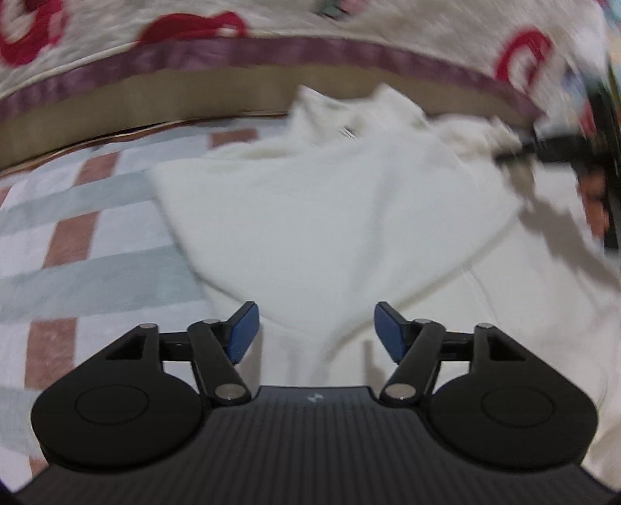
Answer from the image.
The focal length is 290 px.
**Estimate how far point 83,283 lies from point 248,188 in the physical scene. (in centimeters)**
Roughly 20.1 cm in a straight line.

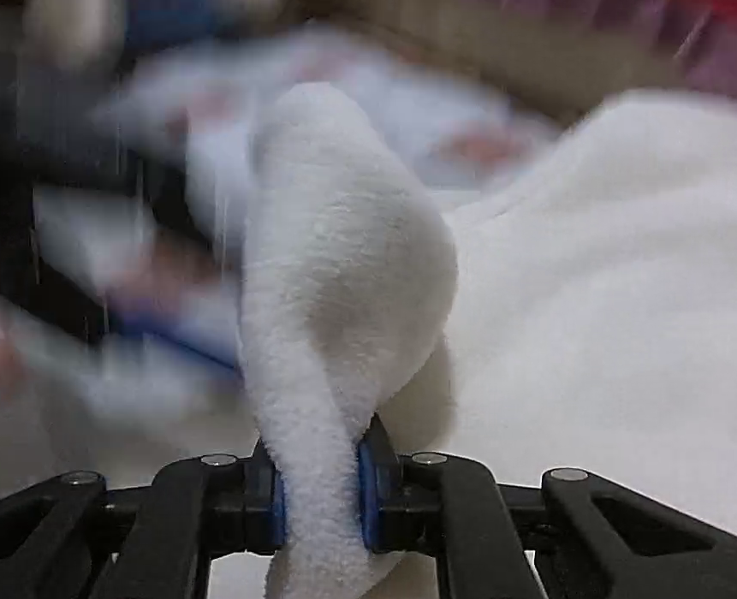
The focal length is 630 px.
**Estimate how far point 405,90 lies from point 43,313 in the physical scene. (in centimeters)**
Roughly 48.9 cm in a straight line.

